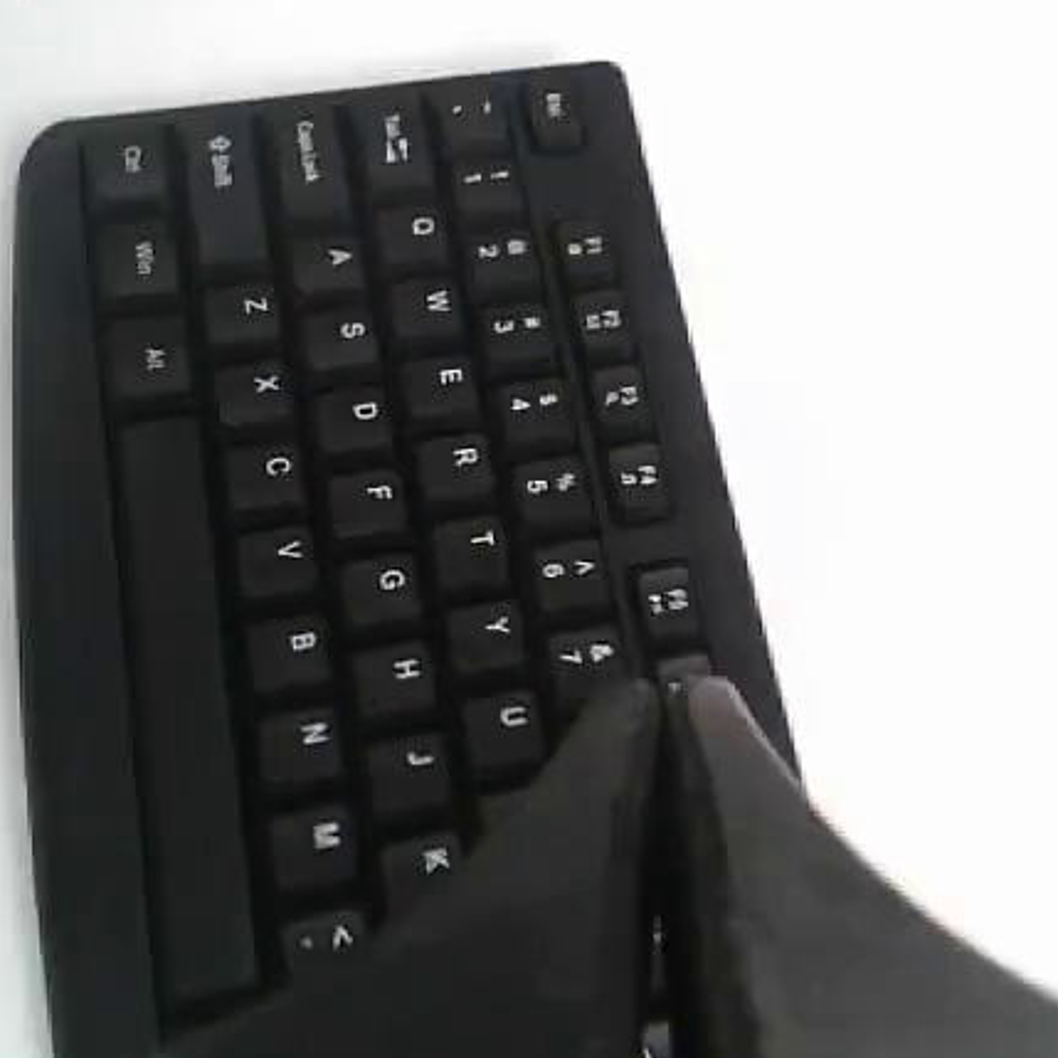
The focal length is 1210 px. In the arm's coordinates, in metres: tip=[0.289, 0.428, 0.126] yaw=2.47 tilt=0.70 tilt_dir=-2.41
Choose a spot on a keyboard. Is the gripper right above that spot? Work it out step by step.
Keyboard: pixel (331, 494)
Going straight down, the gripper lands at: (546, 873)
Offset right in the picture: about -0.048 m
Offset up in the picture: about 0.072 m
Picture right, in the arm's axes = (cos(yaw), sin(yaw)) = (cos(2.47), sin(2.47)) = (-0.783, 0.622)
Picture up, in the arm's axes = (-sin(yaw), cos(yaw)) = (-0.622, -0.783)
Move = offset right * picture right + offset up * picture up = -0.048 * (-0.783, 0.622) + 0.072 * (-0.622, -0.783) = (-0.007, -0.086) m
Goal = tip + move = (0.289, 0.428) + (-0.007, -0.086) = (0.282, 0.342) m
Length of the move = sqrt((-0.007)^2 + (-0.086)^2) = 0.086 m
Lined up (within 0.02 m)? 0.086 >= 0.02, so no
